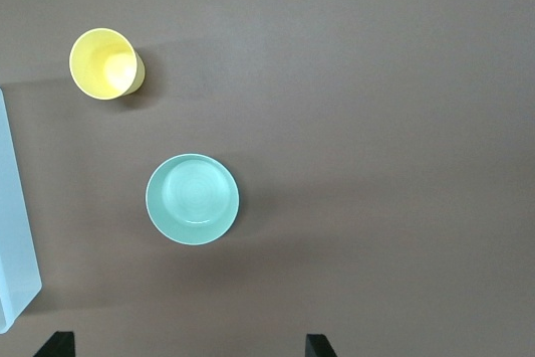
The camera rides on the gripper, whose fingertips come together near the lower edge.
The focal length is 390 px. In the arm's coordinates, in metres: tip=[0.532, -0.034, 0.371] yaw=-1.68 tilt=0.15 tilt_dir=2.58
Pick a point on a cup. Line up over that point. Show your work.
Cup: pixel (107, 69)
Going straight down, the gripper lands at: (227, 176)
Error right in the picture ≈ -0.157 m
Error up in the picture ≈ 0.143 m
Picture right, in the arm's axes = (cos(yaw), sin(yaw)) = (cos(-1.68), sin(-1.68)) = (-0.109, -0.994)
Picture up, in the arm's axes = (-sin(yaw), cos(yaw)) = (0.994, -0.109)
Move = error right * picture right + error up * picture up = -0.157 * (-0.109, -0.994) + 0.143 * (0.994, -0.109) = (0.159, 0.140) m
Target = tip + move = (0.532, -0.034) + (0.159, 0.140) = (0.691, 0.106) m
Length of the move = sqrt(0.159^2 + 0.140^2) = 0.212 m
Lined up already (within 0.02 m)? 0.212 >= 0.02, so no
